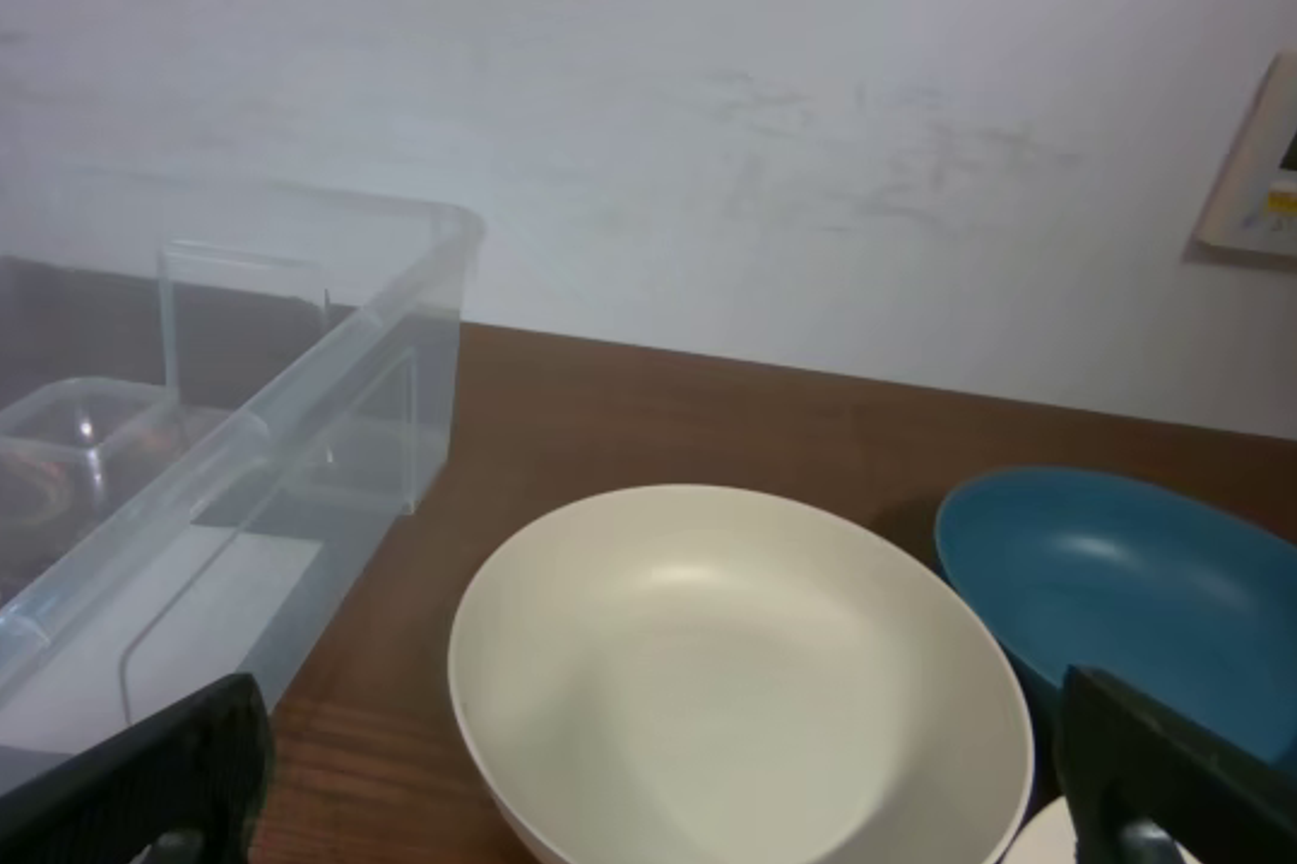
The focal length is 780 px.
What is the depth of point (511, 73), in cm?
54.4
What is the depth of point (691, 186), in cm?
56.7
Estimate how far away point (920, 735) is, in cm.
29.8
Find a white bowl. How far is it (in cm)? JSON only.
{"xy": [735, 694], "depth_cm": 32.2}
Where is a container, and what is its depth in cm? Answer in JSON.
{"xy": [174, 340], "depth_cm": 45.2}
